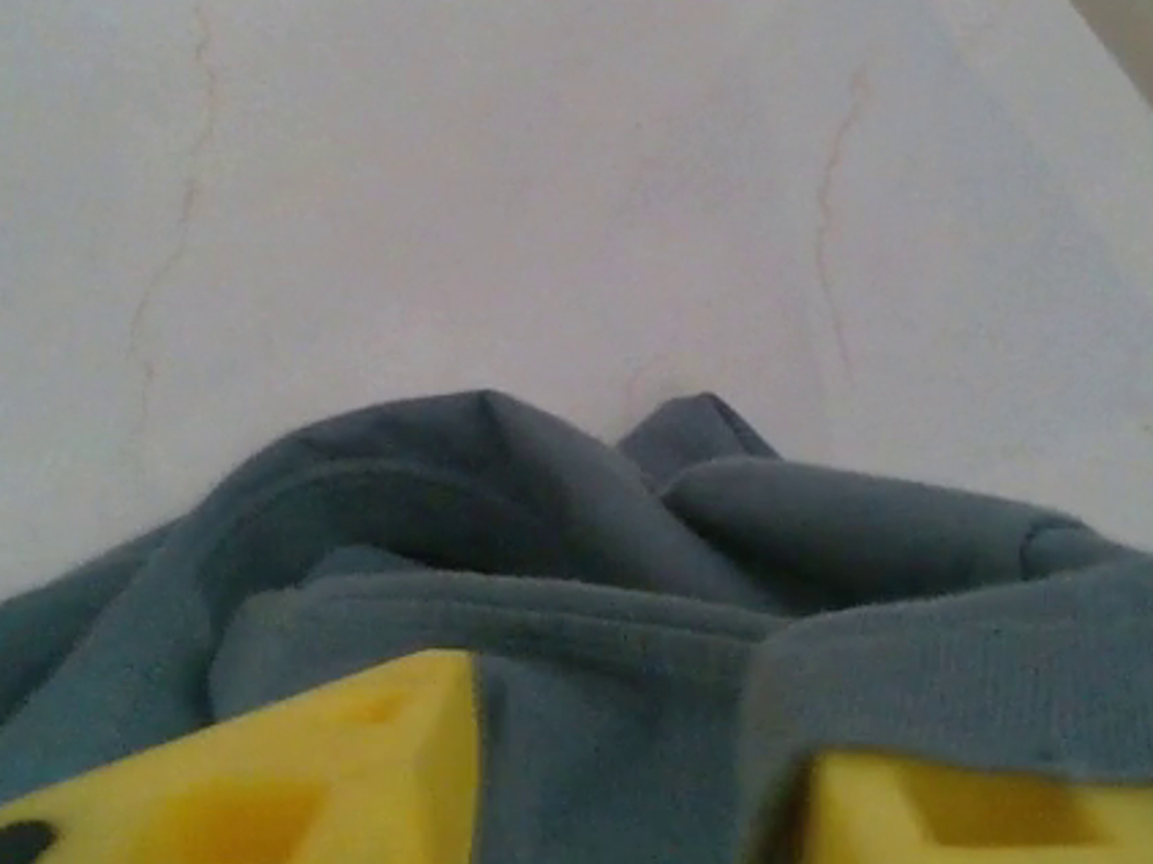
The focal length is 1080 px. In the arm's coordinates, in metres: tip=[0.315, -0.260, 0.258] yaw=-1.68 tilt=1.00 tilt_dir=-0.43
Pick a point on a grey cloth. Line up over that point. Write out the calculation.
Grey cloth: pixel (993, 641)
Where the gripper would land: (243, 809)
Offset right in the picture ≈ 0.012 m
Offset up in the picture ≈ 0.000 m
Picture right, in the arm's axes = (cos(yaw), sin(yaw)) = (cos(-1.68), sin(-1.68)) = (-0.109, -0.994)
Picture up, in the arm's axes = (-sin(yaw), cos(yaw)) = (0.994, -0.109)
Move = offset right × picture right + offset up × picture up = 0.012 × (-0.109, -0.994) + 0.000 × (0.994, -0.109) = (-0.001, -0.012) m
Goal = tip + move = (0.315, -0.260) + (-0.001, -0.012) = (0.314, -0.272) m
Distance to move = √((-0.001)² + (-0.012)²) = 0.012 m
Already lined up (within 0.02 m)? 0.012 < 0.02, so yes
